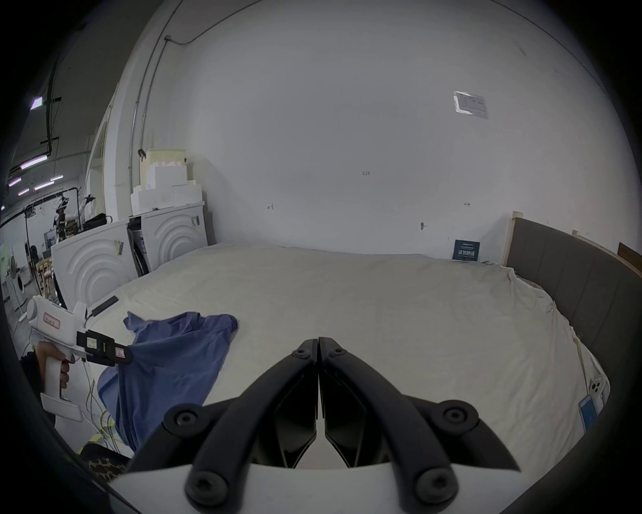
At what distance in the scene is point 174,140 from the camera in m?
1.363

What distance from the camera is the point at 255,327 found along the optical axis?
47.5cm

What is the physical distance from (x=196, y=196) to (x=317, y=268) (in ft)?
3.944

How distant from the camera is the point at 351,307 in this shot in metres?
0.562

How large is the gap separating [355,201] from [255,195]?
2.323 feet

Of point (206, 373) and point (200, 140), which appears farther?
point (200, 140)

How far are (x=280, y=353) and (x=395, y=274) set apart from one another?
1.900ft

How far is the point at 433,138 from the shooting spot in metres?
0.805

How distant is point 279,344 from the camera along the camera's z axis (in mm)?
421

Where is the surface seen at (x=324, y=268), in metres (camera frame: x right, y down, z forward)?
(0.013, 0.048, 0.860)

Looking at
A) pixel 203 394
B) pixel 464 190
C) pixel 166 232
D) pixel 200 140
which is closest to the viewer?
pixel 203 394

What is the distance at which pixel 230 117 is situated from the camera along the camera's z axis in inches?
43.86

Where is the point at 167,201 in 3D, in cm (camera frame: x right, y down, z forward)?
(-108.6, -39.3, 101.0)

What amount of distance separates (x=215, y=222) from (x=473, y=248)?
1.944 m

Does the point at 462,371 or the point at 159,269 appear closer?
the point at 462,371

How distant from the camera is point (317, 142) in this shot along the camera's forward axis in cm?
101.5

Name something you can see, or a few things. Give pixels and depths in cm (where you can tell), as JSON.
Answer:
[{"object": "grey headboard", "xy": [568, 278]}, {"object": "shirt", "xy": [173, 352], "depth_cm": 34.2}]

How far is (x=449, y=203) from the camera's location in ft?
2.938
